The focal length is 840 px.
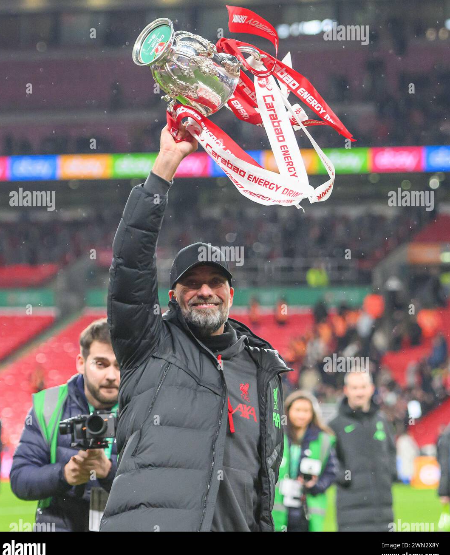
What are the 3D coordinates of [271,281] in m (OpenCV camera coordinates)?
(0.90, 0.08, 16.29)

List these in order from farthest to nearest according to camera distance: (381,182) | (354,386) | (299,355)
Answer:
(381,182) > (299,355) > (354,386)

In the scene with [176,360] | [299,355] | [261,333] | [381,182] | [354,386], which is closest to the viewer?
[176,360]

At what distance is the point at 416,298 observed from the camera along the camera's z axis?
49.9 ft

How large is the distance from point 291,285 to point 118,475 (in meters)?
14.3

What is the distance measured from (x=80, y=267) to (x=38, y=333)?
1669mm

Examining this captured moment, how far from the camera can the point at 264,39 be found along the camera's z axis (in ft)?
64.4

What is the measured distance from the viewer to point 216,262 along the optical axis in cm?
256

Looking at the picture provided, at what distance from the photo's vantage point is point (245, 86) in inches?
115

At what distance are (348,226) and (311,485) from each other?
13258mm

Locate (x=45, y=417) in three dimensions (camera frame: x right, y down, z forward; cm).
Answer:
(-66, 51, 307)

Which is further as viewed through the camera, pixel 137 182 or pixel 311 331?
pixel 137 182

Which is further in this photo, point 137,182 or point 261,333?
point 137,182

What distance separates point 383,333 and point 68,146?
8150mm

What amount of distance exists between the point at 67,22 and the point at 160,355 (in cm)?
2022

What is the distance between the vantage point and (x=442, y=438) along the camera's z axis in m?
4.93

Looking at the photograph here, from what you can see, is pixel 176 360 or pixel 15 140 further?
pixel 15 140

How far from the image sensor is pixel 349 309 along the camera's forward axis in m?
14.8

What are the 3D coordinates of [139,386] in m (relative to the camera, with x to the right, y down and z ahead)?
(-0.24, 0.31, 2.39)

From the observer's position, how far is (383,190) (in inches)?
744

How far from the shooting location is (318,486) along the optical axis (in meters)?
4.57

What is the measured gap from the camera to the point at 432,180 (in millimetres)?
18078

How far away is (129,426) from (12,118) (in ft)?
61.7
